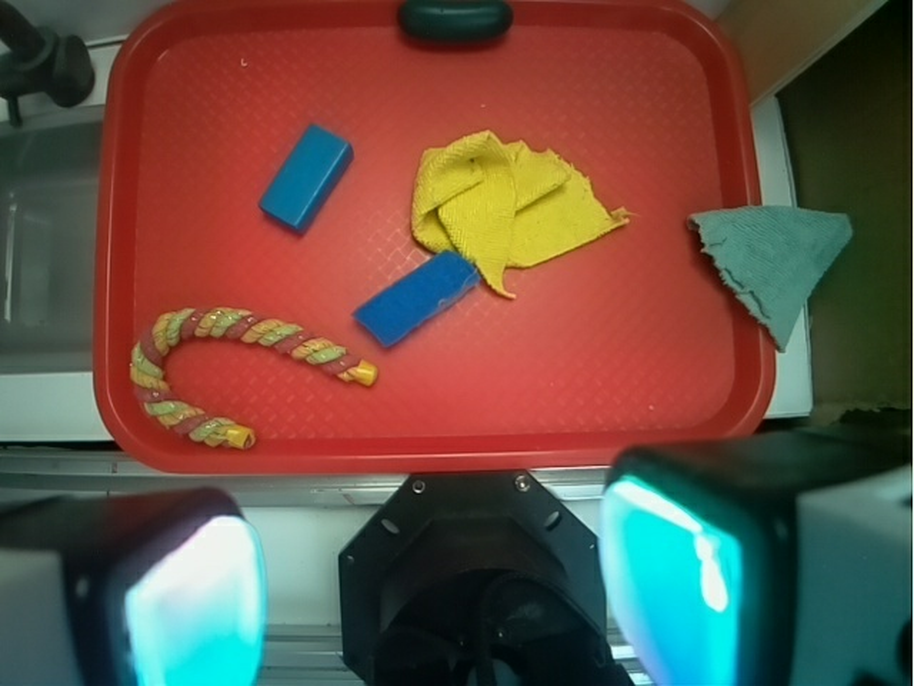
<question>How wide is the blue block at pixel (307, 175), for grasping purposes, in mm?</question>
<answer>Roughly 32 millimetres</answer>
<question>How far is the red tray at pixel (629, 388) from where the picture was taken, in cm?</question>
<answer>Roughly 28.7 centimetres</answer>
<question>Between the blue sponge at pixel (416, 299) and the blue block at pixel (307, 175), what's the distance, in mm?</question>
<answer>Roughly 100 millimetres</answer>
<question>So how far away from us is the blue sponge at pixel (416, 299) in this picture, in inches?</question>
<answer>Roughly 10.6 inches</answer>
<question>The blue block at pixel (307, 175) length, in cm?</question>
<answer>Roughly 6.2 centimetres</answer>
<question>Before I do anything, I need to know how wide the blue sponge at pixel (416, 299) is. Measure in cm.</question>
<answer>Roughly 2.9 centimetres</answer>
